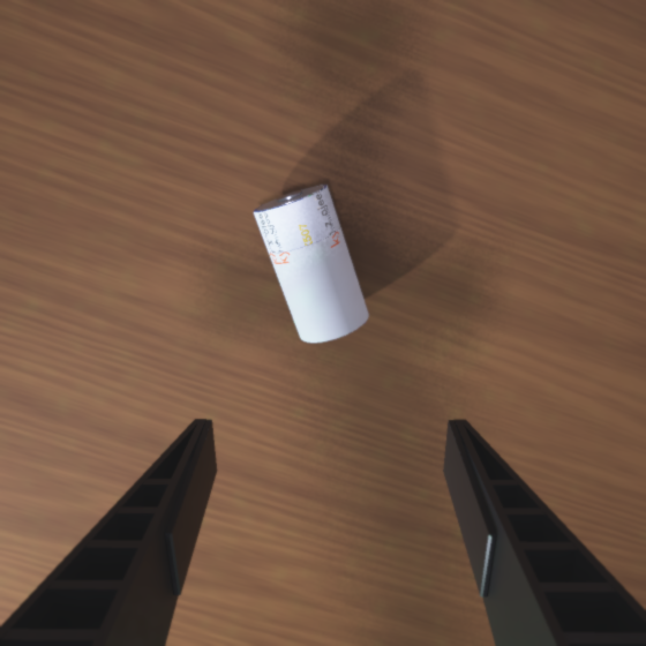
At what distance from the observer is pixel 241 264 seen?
0.261m

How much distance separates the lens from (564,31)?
0.223 m

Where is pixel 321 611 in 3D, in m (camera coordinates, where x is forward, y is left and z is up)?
(0.339, 0.001, -0.178)

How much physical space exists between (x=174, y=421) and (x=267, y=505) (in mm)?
72

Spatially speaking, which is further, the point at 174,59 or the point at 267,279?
the point at 267,279

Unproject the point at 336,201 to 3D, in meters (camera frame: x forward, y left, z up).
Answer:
(0.249, -0.006, 0.055)

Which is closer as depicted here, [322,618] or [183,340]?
[183,340]

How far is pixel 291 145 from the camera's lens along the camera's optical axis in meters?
0.241

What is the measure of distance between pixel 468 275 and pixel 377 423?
9.1cm

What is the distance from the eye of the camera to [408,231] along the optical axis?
0.254 metres

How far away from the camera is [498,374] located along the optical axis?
27.9 cm

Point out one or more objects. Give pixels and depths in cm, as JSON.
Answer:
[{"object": "battery", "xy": [313, 263], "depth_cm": 22.6}]

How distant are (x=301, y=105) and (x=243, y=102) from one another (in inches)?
0.97

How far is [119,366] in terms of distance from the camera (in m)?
0.282

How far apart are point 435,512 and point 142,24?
28.0 centimetres

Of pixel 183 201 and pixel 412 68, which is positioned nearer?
pixel 412 68

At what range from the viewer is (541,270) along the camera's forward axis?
259 mm

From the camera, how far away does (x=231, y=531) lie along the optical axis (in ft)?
1.045
